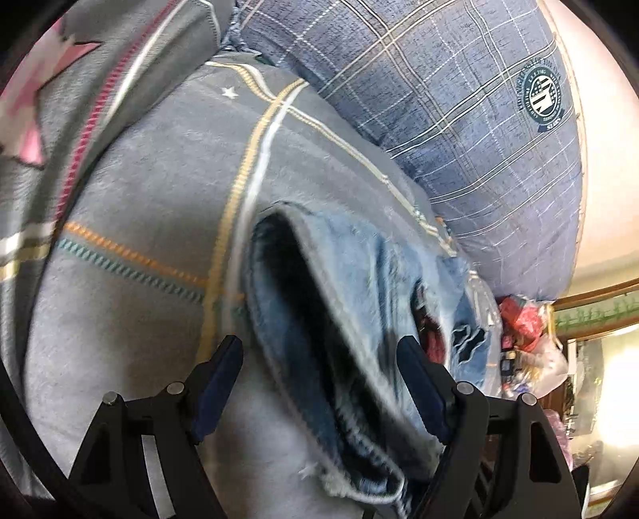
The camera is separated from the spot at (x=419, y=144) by 310mm.
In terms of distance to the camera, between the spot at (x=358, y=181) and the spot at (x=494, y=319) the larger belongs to the spot at (x=494, y=319).
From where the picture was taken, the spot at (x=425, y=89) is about 233mm away.
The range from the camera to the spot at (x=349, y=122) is 292mm.
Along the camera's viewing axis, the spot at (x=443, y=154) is 317mm out.
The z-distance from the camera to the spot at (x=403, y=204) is 298mm.
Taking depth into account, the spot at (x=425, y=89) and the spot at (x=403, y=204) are 167mm apart.
